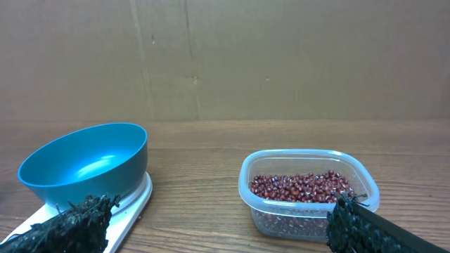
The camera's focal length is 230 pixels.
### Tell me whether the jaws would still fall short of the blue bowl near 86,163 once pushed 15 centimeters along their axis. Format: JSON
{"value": true}

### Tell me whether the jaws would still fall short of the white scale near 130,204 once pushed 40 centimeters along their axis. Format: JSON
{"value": false}

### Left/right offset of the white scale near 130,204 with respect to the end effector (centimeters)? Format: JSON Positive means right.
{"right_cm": -13.5}

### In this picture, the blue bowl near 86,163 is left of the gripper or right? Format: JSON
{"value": "left"}

